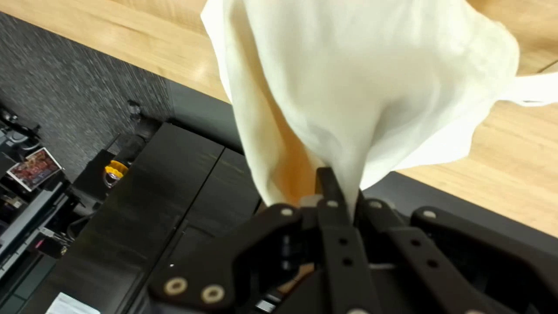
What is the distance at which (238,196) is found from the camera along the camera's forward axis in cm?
201.0

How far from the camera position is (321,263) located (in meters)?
0.091

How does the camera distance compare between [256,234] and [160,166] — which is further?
[160,166]

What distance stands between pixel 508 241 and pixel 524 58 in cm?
20.7

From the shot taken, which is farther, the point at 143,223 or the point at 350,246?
the point at 143,223

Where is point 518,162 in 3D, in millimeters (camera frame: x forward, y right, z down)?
(319, 238, 5)

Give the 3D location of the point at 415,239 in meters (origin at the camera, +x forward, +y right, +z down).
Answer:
(0.098, 0.042, 0.025)

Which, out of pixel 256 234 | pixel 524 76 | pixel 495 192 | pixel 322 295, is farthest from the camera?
pixel 495 192

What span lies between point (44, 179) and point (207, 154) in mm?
2885

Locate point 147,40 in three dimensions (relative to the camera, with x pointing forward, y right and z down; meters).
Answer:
(0.386, -0.159, -0.140)

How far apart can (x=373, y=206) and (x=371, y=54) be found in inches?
3.44

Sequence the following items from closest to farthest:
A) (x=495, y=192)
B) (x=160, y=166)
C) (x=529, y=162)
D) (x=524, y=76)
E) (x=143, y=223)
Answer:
(x=524, y=76) < (x=529, y=162) < (x=495, y=192) < (x=143, y=223) < (x=160, y=166)

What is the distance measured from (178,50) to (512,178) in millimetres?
398

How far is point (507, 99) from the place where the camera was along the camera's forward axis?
0.269 meters

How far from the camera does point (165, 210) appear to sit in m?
1.865

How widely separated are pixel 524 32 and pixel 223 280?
0.887 ft

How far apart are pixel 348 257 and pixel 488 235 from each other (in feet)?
0.180

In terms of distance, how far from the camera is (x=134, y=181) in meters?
1.927

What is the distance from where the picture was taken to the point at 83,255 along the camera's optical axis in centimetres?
164.6

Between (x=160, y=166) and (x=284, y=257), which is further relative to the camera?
(x=160, y=166)

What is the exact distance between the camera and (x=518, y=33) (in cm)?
23.3

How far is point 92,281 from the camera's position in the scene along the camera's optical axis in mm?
1583

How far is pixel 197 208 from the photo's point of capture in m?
1.918
